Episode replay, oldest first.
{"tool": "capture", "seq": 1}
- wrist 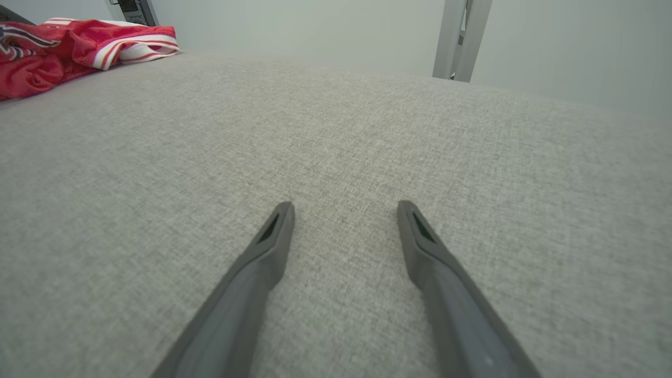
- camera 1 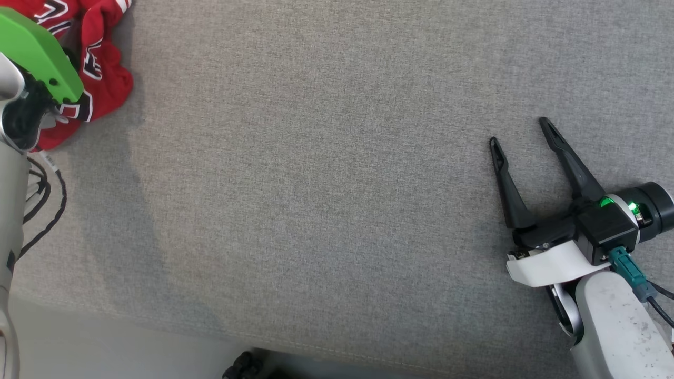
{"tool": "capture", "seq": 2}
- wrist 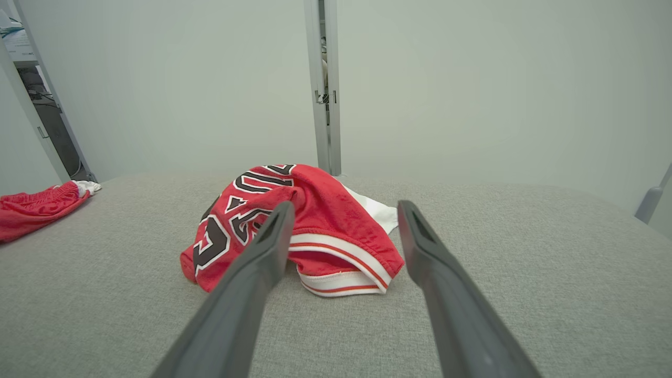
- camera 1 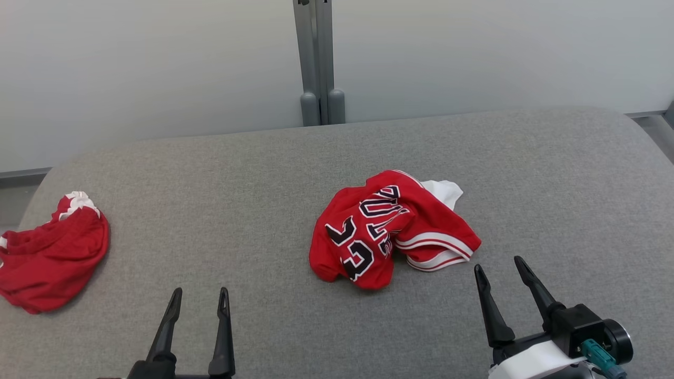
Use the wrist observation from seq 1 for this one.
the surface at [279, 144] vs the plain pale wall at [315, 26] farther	the plain pale wall at [315, 26]
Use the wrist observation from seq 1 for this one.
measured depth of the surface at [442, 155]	13 centimeters
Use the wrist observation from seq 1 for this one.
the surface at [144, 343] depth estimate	7 centimeters
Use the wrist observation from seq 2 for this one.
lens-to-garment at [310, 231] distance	25 centimeters
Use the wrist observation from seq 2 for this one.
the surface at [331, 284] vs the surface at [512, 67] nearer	the surface at [331, 284]
